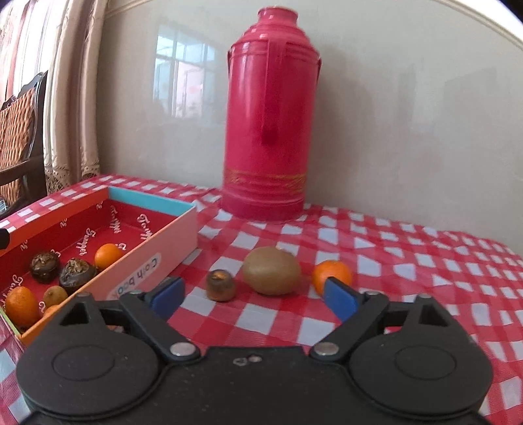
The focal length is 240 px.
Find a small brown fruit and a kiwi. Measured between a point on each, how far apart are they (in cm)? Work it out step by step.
Small brown fruit: pixel (221, 284), depth ≈ 21.2 cm
Kiwi: pixel (271, 275), depth ≈ 22.0 cm
Difference across the image ≈ 4.6 cm
Depth difference = 22.0 − 21.2 = 0.8 cm
Distance = √(difference across the image² + depth difference²) = √(4.6² + 0.8²) = 4.7 cm
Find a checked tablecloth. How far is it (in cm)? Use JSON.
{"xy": [409, 262], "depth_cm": 29.6}
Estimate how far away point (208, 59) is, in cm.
45.1
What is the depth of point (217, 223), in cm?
36.7
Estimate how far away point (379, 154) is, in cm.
42.5
